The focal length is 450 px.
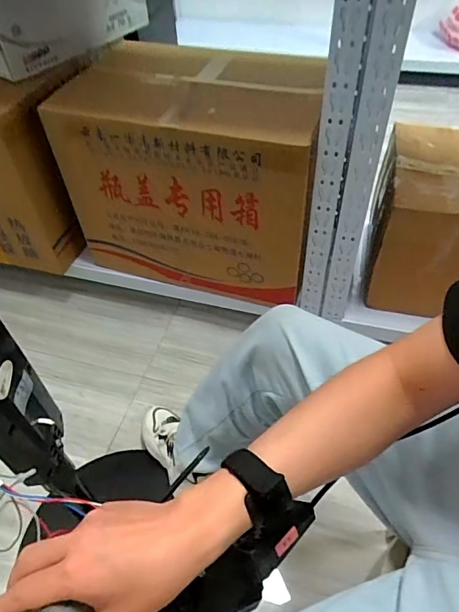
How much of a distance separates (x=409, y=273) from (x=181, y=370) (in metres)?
0.622

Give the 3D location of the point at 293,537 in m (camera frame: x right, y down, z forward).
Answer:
(0.052, 0.190, 0.370)

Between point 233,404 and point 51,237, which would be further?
point 51,237

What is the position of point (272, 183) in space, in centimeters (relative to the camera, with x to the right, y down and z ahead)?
(8.2, -23.6, 86.4)

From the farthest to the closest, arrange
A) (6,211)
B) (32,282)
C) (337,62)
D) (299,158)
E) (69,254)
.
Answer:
(32,282) > (69,254) > (6,211) > (299,158) > (337,62)

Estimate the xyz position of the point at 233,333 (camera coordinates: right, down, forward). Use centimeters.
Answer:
(1.0, 7.8, 128.0)

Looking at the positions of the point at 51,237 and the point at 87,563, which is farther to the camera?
the point at 51,237

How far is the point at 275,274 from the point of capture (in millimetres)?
1064

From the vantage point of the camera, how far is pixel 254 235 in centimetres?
99.7

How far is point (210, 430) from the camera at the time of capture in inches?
31.15

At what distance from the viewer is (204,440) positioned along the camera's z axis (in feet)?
2.688

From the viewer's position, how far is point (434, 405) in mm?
364

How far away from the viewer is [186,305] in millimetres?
1328

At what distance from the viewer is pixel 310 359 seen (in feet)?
1.896

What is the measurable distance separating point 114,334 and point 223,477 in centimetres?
103.7

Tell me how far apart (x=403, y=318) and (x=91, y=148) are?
826 mm

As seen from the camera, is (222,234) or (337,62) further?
(222,234)

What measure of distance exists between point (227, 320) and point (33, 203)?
60.9cm

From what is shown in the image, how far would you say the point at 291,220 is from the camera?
0.934 m

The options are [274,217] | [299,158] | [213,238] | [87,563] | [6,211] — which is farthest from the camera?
[6,211]

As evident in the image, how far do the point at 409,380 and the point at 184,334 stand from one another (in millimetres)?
968

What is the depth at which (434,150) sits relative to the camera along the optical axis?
1022mm

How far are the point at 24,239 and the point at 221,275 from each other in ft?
1.903
